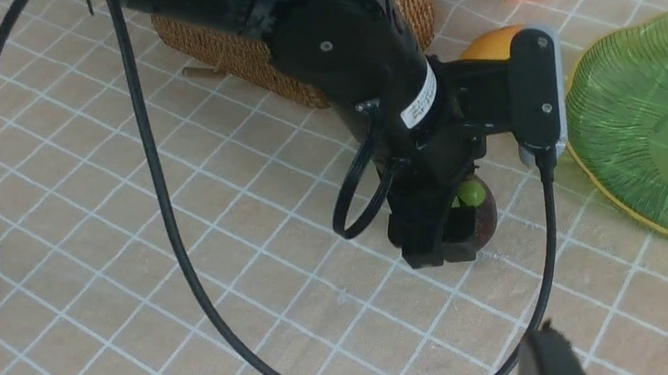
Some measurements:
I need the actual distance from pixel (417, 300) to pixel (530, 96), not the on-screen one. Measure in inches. Approximately 6.8 inches.
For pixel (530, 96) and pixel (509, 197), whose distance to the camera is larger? Looks like pixel (509, 197).
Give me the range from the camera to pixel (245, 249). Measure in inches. Maybe 22.8 inches.
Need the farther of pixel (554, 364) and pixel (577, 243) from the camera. That would be pixel (577, 243).
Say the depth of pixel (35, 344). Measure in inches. I'd say 21.6 inches.
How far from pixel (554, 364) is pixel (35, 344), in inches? About 20.4 inches apart.
